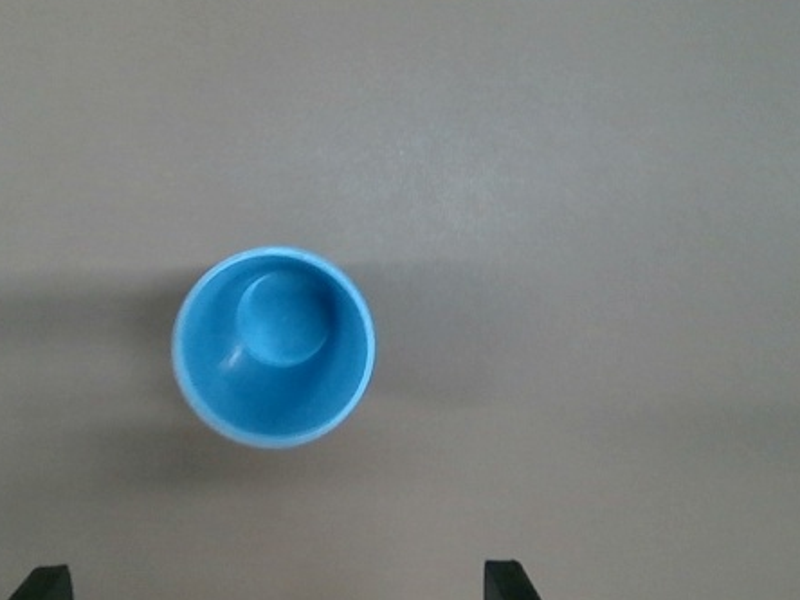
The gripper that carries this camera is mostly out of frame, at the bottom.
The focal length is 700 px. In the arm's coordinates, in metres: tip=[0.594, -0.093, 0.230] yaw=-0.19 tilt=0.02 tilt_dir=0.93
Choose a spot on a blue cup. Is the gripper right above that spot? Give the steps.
Blue cup: pixel (274, 345)
Where the gripper would land: (294, 429)
Error right in the image ≈ -0.013 m
Error up in the image ≈ 0.024 m
Image right, in the arm's axes = (cos(yaw), sin(yaw)) = (cos(-0.19), sin(-0.19)) = (0.982, -0.189)
Image up, in the arm's axes = (-sin(yaw), cos(yaw)) = (0.189, 0.982)
Move = error right * image right + error up * image up = -0.013 * (0.982, -0.189) + 0.024 * (0.189, 0.982) = (-0.008, 0.026) m
Target = tip + move = (0.594, -0.093) + (-0.008, 0.026) = (0.586, -0.067) m
Length of the move = sqrt((-0.008)^2 + 0.026^2) = 0.027 m
Lined up (within 0.02 m)? 0.027 >= 0.02, so no
